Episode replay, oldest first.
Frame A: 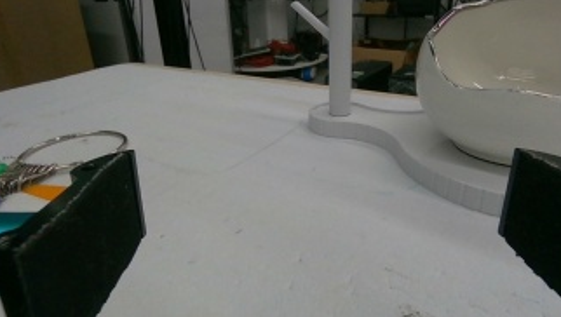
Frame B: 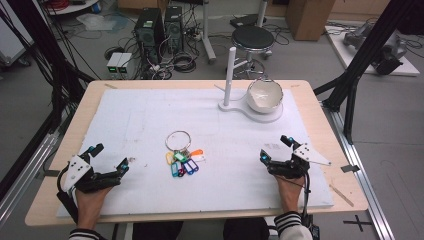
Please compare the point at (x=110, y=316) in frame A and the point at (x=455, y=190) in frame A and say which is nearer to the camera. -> The point at (x=110, y=316) in frame A.
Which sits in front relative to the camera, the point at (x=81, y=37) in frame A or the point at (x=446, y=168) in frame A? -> The point at (x=446, y=168) in frame A.
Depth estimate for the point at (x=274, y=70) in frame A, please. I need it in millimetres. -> 2990 mm.
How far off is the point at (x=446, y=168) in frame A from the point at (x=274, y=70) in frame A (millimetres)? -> 2838 mm.
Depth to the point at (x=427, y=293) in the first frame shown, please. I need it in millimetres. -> 170 mm.
